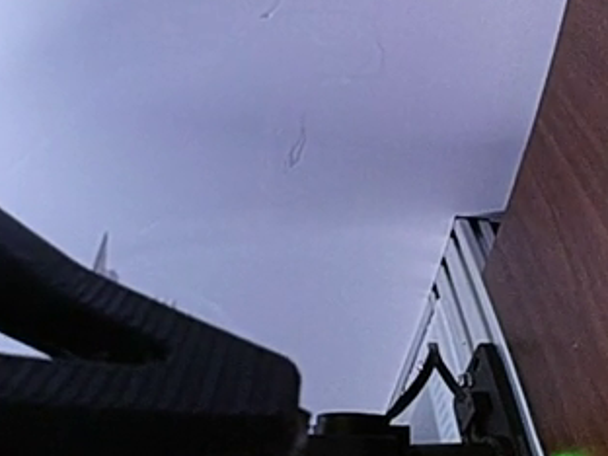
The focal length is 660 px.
Camera distance of the point at (562, 250)? Spell it out.
Three hundred fifty-nine millimetres.
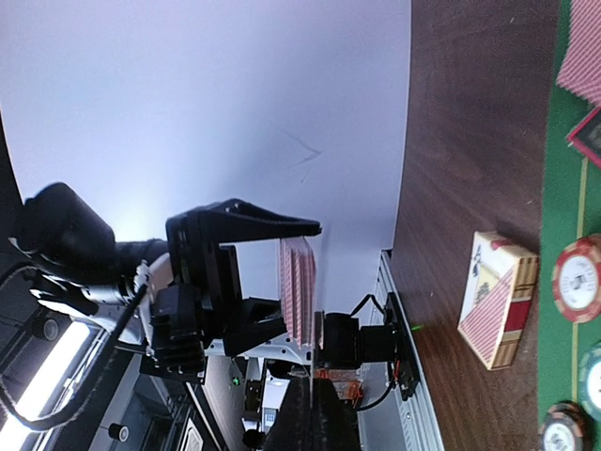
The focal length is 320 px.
Camera distance of the point at (196, 199)? Spell it out.
Six hundred twenty-three millimetres.
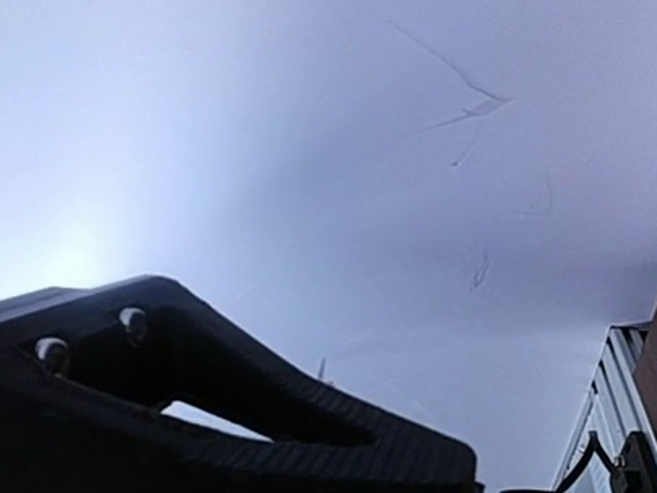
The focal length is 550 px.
Camera distance of the point at (604, 103)? Spell it out.
Three hundred seventy-seven millimetres.
